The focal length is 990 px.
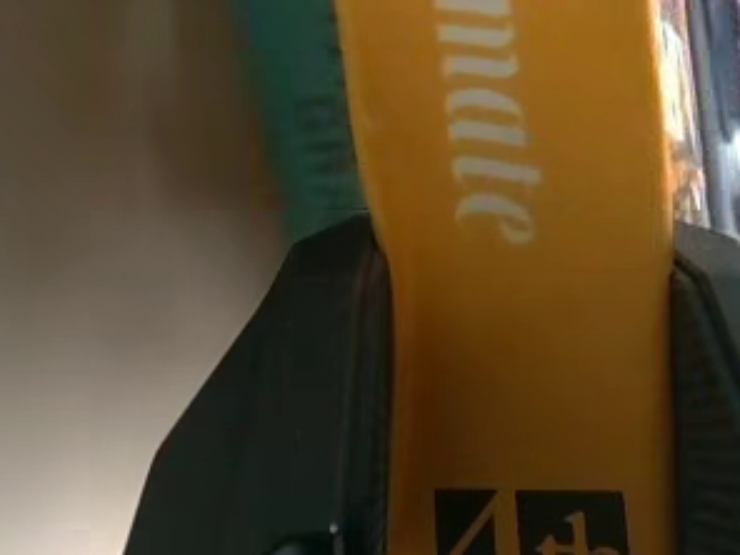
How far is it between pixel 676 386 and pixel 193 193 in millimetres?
94

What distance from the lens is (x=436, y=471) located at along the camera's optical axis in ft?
0.269

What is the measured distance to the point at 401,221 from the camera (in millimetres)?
79

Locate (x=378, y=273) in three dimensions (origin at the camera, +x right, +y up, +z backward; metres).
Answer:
(0.001, 0.000, -0.079)

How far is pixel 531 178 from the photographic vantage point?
3.00 inches

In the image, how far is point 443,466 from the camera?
3.22 inches

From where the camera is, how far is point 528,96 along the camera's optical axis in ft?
0.246

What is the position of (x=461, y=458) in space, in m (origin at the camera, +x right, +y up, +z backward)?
(0.007, -0.015, -0.081)

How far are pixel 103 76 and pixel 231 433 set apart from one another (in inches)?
3.33

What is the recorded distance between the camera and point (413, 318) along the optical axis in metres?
0.080

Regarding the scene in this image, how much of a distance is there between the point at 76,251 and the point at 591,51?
0.079 metres

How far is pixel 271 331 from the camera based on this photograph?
2.79 inches

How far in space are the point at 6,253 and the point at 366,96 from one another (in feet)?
0.196

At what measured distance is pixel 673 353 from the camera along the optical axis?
0.076 metres

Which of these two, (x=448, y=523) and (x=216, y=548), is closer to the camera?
(x=216, y=548)

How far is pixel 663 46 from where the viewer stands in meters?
0.075

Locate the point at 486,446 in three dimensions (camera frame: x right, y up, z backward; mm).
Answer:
(9, -13, -80)
